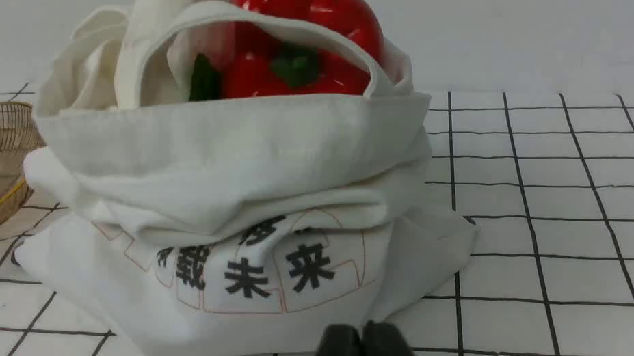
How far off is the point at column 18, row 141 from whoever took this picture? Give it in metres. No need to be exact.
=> roughly 0.49 m
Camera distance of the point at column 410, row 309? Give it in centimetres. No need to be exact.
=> roughly 33 cm
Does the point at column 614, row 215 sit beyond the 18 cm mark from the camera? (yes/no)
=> yes
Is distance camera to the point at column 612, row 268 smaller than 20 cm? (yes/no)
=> no
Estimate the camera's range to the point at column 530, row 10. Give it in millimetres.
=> roughly 527 mm
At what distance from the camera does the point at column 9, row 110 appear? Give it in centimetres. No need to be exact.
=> roughly 51 cm
